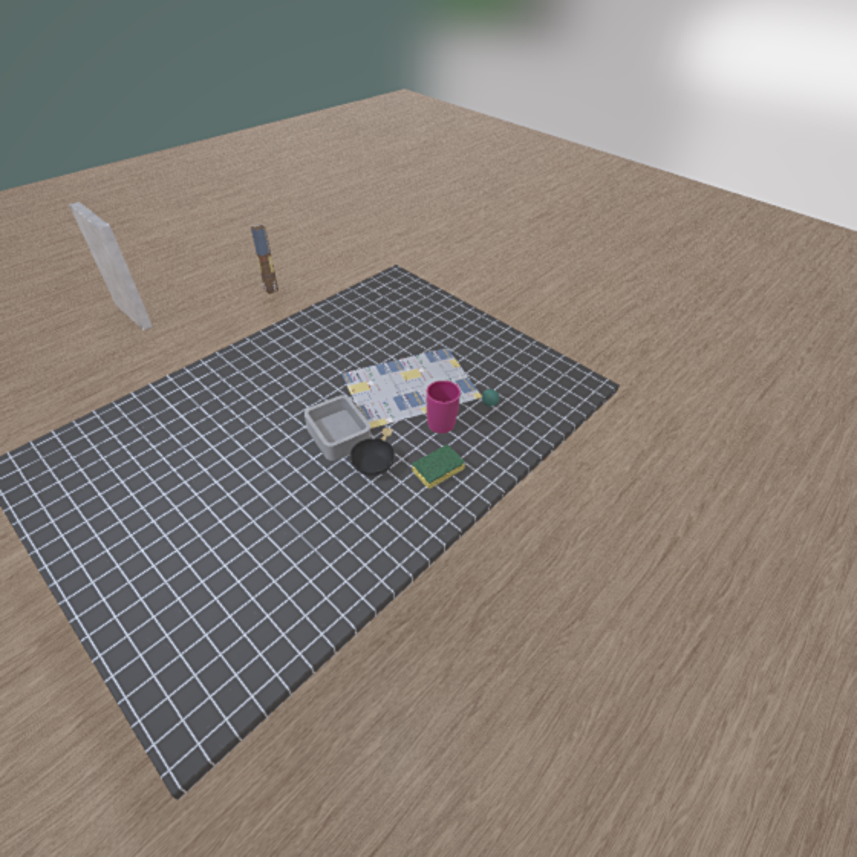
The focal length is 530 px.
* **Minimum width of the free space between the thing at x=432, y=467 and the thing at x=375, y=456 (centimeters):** 3.9
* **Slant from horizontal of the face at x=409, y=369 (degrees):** 0
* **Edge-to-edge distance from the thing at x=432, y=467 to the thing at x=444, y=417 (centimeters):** 5.2
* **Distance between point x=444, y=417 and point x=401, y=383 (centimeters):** 21.2
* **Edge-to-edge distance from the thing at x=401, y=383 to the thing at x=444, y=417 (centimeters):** 1.5
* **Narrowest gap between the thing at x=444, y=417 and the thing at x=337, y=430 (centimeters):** 13.2
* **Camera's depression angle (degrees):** 46
